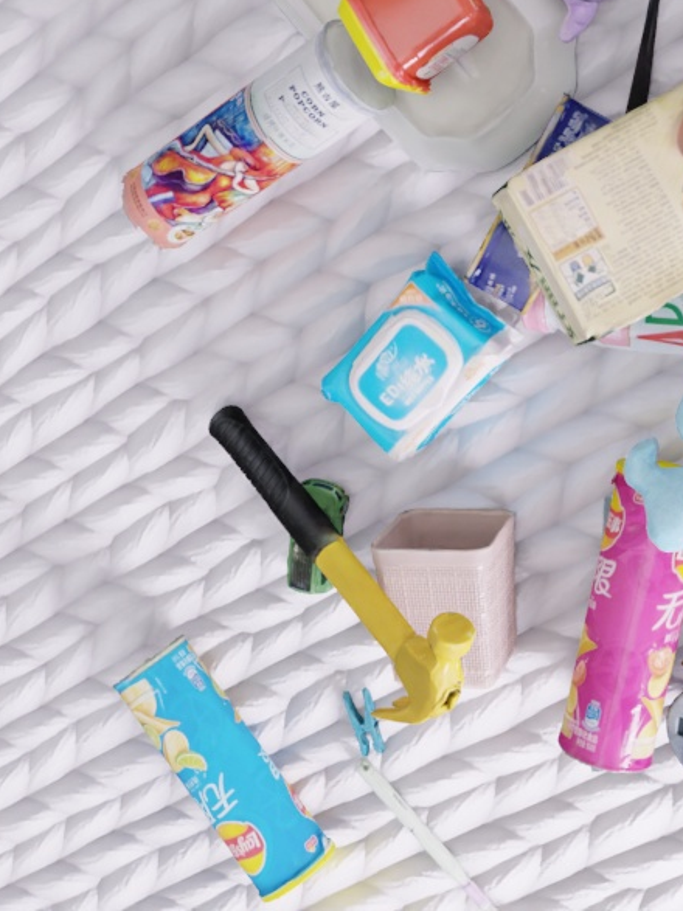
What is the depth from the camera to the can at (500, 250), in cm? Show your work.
Edge pixels: (585, 105), (491, 306)
True size parallel to the image plane ≈ 14.9 cm
Size in the image = √((585 − 491)² + (306 − 105)²) = 222 px
Focal length ≈ 1420 px
Distance = focal length × true size / size in the image = 1420 × 14.9 / 222 = 95.3 cm
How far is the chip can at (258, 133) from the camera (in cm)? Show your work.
Edge pixels: (137, 227), (364, 59)
True size parallel to the image plane ≈ 20.2 cm
Size in the image = √((364 − 137)² + (227 − 59)²) = 282 px
Distance = focal length × true size / size in the image = 1420 × 20.2 / 282 = 101.7 cm
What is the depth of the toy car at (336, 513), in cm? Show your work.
Edge pixels: (328, 480), (306, 594)
True size parallel to the image plane ≈ 9.0 cm
Size in the image = √((328 − 306)² + (594 − 480)²) = 116 px
Distance = focal length × true size / size in the image = 1420 × 9.0 / 116 = 110.2 cm
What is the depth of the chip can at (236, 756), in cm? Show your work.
Edge pixels: (150, 659), (304, 879)
True size parallel to the image plane ≈ 21.4 cm
Size in the image = √((304 − 150)² + (879 − 659)²) = 269 px
Distance = focal length × true size / size in the image = 1420 × 21.4 / 269 = 113.0 cm
